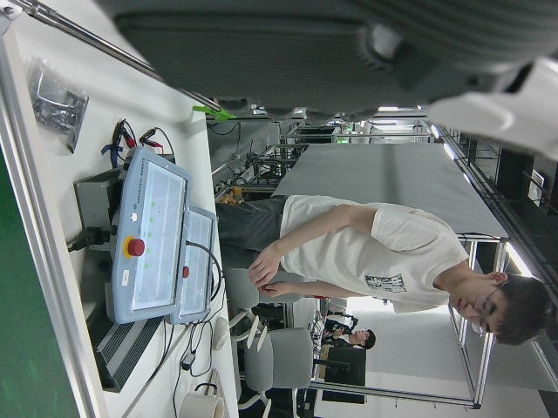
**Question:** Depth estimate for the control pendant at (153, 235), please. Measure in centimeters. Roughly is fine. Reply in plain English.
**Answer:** The distance between the lens and the control pendant at (153, 235) is 74 centimeters.

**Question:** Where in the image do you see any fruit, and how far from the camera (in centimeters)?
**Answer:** I don't see the fruit anywhere in the frame.

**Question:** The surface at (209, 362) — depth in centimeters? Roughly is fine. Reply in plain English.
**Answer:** The camera sees the surface at (209, 362) at a depth of 123 centimeters.

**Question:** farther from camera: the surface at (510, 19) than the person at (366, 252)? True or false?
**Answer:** false

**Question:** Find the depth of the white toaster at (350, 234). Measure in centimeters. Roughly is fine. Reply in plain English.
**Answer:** I can't find the white toaster in this picture.

